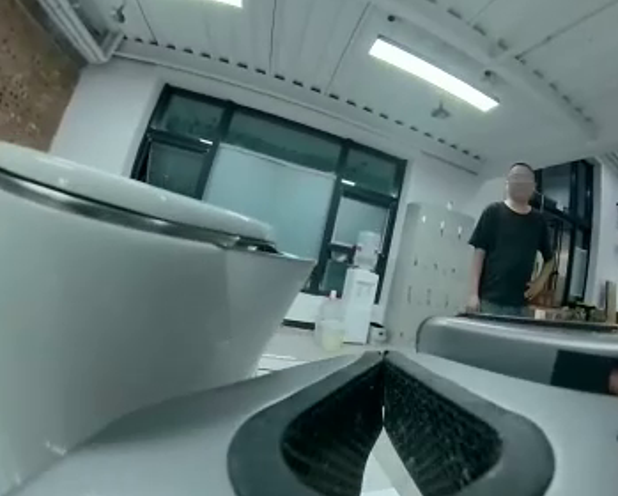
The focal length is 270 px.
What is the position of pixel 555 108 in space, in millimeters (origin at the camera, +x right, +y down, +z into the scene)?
(2121, -1235, 1523)

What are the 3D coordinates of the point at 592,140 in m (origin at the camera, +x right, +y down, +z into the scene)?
(2.875, -1.091, 1.640)

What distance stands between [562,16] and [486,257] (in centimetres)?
179.6

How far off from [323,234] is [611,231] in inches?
299.18

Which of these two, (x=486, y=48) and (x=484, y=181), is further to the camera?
(x=484, y=181)

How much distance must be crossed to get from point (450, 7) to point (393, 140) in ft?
6.73

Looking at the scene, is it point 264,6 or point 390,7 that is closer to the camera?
point 390,7

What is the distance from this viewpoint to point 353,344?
2.93 metres

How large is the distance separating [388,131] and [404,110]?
0.41 meters

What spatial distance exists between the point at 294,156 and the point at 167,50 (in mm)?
2143

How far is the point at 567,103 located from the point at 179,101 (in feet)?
14.82

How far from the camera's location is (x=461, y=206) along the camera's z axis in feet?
11.74

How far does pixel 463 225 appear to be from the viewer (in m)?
3.04

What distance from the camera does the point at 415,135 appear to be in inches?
129.88

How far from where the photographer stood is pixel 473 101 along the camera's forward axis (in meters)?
1.75

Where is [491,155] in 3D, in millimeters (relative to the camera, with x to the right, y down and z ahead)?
(2645, -1373, 3179)

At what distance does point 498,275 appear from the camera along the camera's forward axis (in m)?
1.35

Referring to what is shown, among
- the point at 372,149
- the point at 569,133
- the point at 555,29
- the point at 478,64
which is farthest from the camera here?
the point at 372,149

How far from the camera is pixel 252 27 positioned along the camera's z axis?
2.17m

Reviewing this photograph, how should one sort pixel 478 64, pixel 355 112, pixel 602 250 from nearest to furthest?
1. pixel 478 64
2. pixel 355 112
3. pixel 602 250

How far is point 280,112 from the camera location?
3326 mm

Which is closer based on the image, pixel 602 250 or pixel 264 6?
pixel 264 6

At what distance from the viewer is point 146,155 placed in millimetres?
3200
